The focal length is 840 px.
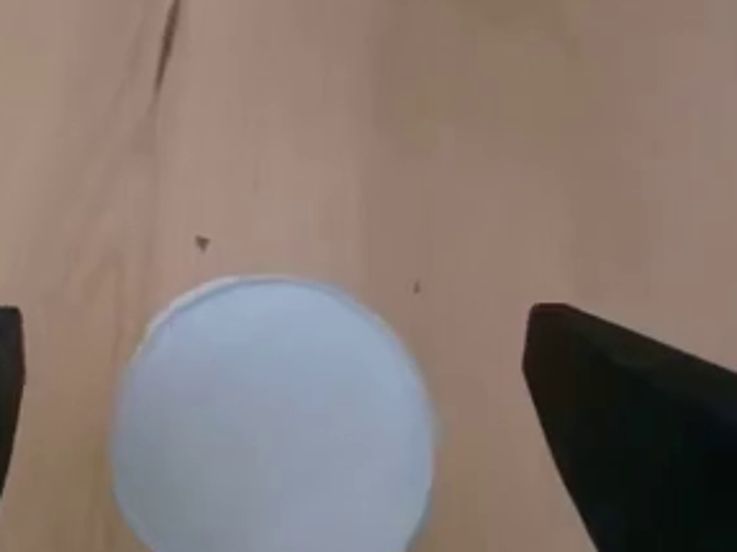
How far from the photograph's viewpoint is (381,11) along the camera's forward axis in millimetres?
205

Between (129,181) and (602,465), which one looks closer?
(602,465)

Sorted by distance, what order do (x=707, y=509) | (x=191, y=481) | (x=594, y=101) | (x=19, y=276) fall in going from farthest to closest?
(x=594, y=101), (x=19, y=276), (x=191, y=481), (x=707, y=509)

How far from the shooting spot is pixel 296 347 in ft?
0.38

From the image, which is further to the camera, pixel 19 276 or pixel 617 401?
pixel 19 276

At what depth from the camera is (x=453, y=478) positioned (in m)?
0.19

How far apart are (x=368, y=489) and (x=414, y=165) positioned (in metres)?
0.10

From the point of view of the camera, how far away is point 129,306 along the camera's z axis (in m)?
0.17

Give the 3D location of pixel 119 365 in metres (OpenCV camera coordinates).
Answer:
(-0.053, 0.019, 0.171)

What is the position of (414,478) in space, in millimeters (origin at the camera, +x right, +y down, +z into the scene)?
(5, 27, 116)

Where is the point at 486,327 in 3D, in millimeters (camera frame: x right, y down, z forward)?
(25, 11, 194)

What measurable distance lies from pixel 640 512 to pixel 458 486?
0.10 metres

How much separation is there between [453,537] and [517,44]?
116 mm

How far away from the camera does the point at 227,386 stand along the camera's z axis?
0.11 metres

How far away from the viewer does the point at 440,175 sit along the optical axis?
19.9 centimetres

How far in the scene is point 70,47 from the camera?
0.601ft

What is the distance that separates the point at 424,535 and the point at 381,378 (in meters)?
0.08

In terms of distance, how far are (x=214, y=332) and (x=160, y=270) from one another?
0.07m

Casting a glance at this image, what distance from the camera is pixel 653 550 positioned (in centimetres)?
9.2

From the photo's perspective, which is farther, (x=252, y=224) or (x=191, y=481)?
(x=252, y=224)

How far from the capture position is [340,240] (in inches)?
7.47

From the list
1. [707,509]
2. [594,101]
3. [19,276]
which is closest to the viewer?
[707,509]
